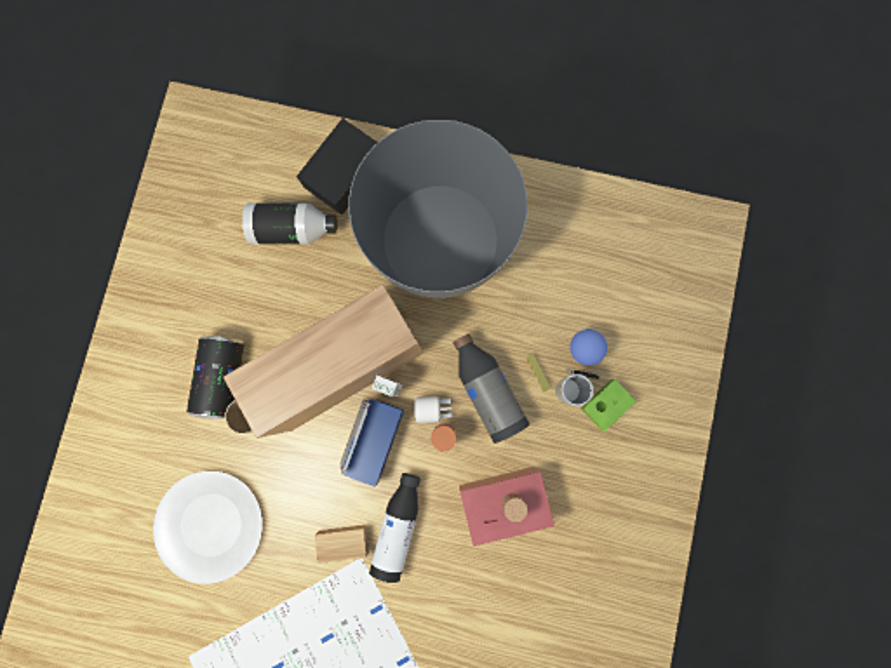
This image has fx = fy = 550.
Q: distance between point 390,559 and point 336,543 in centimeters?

8.6

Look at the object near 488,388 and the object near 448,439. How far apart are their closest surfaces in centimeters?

4.4

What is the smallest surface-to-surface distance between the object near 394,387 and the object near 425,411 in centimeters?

2.8

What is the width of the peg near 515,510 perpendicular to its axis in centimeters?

3.2

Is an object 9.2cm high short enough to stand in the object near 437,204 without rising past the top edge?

yes

